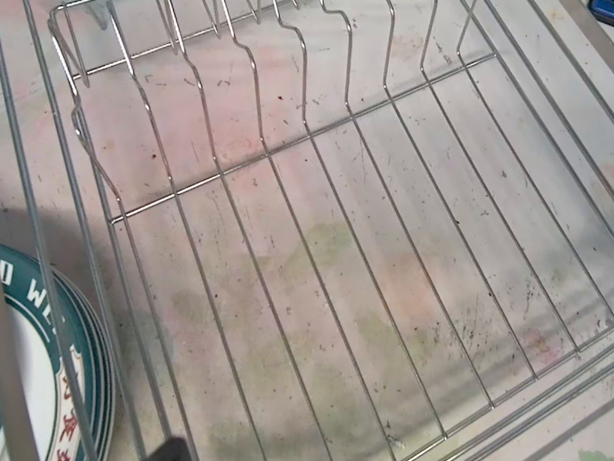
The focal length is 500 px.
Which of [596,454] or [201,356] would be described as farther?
[201,356]

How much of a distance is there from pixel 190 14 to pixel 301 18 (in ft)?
0.289

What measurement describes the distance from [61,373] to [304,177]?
6.72 inches

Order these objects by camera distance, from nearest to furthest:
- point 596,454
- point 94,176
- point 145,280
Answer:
point 596,454 → point 145,280 → point 94,176

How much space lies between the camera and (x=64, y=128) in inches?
16.13

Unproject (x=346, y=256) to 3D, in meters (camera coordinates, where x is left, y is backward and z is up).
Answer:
(-0.030, -0.343, -0.016)

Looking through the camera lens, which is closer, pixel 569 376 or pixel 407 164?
pixel 569 376

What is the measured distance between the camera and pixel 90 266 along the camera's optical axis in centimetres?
37.2

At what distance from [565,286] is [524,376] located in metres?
0.062

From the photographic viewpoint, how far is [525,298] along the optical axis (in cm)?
31.2

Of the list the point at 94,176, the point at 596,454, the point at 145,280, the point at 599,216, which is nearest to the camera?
the point at 596,454

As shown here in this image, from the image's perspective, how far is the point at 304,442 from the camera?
1.041 feet

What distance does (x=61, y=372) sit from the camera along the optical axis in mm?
329

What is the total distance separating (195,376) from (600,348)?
0.253 meters

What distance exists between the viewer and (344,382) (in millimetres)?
322

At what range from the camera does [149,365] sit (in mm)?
346

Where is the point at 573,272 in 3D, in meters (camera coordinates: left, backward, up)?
(-0.180, -0.310, -0.028)

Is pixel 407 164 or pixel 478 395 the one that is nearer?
pixel 478 395

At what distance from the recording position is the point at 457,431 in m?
0.300

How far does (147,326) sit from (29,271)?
69mm

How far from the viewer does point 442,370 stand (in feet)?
1.023

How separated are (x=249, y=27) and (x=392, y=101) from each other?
13.2 cm

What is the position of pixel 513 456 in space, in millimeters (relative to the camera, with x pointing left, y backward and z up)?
(-124, -291, -126)
